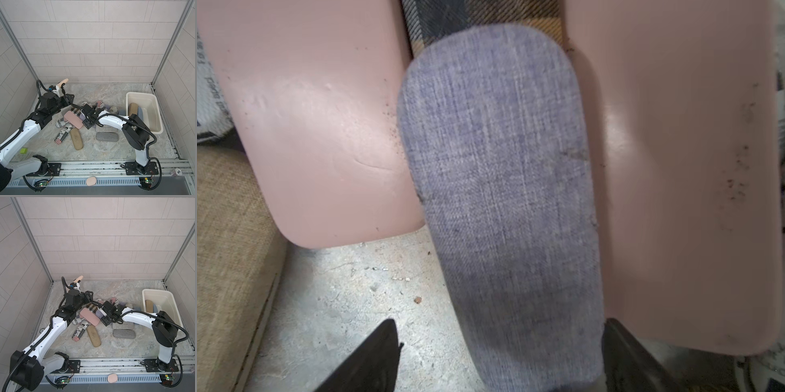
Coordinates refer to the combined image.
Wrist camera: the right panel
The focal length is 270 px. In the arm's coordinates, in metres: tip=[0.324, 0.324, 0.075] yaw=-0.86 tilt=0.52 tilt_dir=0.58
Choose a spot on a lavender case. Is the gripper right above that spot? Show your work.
Lavender case: pixel (497, 171)
Spot straight below the gripper: (496, 321)
Error right in the picture ≈ -0.002 m
Error up in the picture ≈ 0.052 m
Picture right, in the arm's axes = (cos(yaw), sin(yaw)) = (cos(-0.86), sin(-0.86)) = (0.652, -0.758)
Picture up, in the arm's axes = (-sin(yaw), cos(yaw)) = (0.758, 0.652)
Move = error right * picture right + error up * picture up = -0.002 * (0.652, -0.758) + 0.052 * (0.758, 0.652) = (0.038, 0.035) m
New position = tip + move = (0.324, 0.324) + (0.038, 0.035) = (0.362, 0.359) m
Length of the move = sqrt(0.038^2 + 0.035^2) = 0.052 m
Lined up (within 0.02 m)? 0.052 >= 0.02, so no
